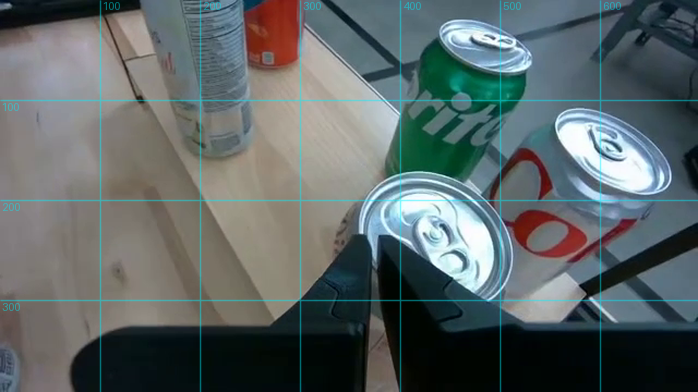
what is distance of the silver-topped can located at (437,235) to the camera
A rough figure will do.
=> approx. 12 centimetres
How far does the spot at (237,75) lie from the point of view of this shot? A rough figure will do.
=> approx. 24 centimetres
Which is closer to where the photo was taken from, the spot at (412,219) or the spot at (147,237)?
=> the spot at (412,219)
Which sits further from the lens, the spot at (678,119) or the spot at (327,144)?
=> the spot at (678,119)
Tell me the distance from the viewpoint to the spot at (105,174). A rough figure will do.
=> approx. 31 centimetres
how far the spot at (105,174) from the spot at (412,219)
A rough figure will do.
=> approx. 30 centimetres
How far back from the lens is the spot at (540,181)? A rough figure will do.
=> approx. 16 centimetres
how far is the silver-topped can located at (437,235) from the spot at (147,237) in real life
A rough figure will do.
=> approx. 25 centimetres
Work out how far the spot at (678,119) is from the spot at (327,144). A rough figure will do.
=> approx. 261 centimetres
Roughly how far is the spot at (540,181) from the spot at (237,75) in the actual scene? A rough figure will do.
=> approx. 19 centimetres
